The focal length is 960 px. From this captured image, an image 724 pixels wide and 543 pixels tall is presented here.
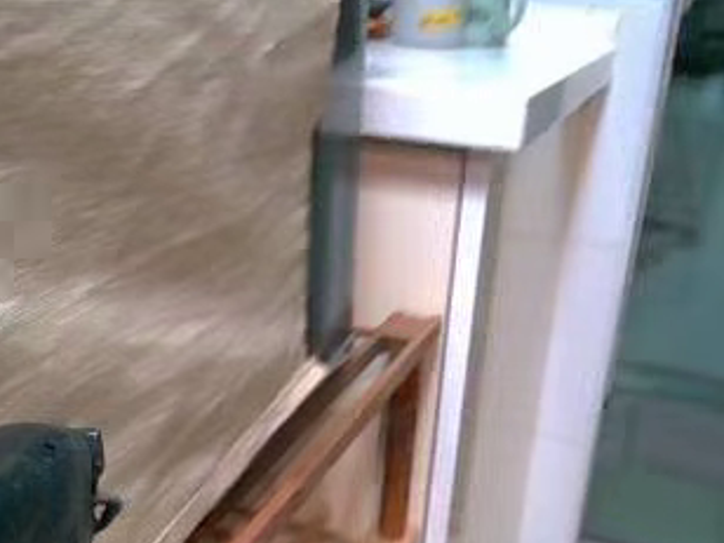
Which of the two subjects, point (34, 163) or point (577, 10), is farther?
point (577, 10)

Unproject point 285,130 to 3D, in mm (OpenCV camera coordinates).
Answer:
(-33, -60, 415)

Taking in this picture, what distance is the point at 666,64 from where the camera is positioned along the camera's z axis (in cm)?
103.6

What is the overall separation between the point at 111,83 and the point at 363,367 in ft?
1.19

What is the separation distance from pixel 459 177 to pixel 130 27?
393 millimetres

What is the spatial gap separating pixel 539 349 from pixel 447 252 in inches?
14.82

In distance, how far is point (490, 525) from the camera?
3.068 ft

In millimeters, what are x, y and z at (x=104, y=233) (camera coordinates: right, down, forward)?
(-80, -12, 298)

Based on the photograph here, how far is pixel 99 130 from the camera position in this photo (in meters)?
0.29

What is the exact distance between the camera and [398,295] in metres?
0.70

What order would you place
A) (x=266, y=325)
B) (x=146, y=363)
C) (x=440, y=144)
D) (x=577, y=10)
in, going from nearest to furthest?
1. (x=146, y=363)
2. (x=266, y=325)
3. (x=440, y=144)
4. (x=577, y=10)

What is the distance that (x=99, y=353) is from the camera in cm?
30.2

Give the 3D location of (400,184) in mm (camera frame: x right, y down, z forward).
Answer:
(27, -60, 672)

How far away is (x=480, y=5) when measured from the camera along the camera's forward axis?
0.94 m

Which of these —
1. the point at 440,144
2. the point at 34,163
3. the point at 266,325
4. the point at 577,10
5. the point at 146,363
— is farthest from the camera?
the point at 577,10

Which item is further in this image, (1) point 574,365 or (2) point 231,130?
(1) point 574,365

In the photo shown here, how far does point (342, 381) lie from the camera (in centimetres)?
58.7

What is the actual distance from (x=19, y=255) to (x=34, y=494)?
0.20 m

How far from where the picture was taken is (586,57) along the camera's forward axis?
90.2 cm

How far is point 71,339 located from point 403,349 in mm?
390

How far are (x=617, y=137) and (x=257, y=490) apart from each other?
703 mm

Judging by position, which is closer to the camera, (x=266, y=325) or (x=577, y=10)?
(x=266, y=325)

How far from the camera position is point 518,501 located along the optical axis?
108.5cm
